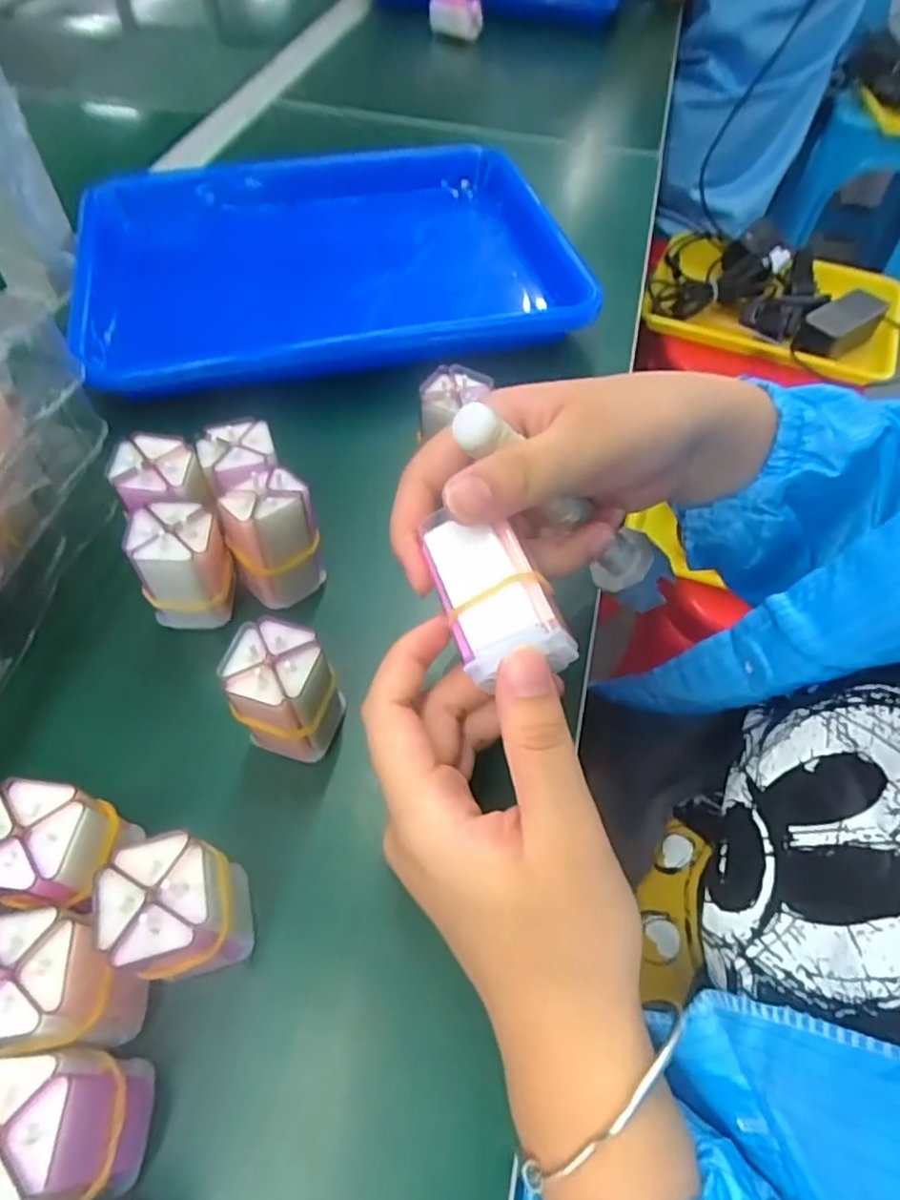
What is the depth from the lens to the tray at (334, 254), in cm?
46.5
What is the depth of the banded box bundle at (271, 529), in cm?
30.6
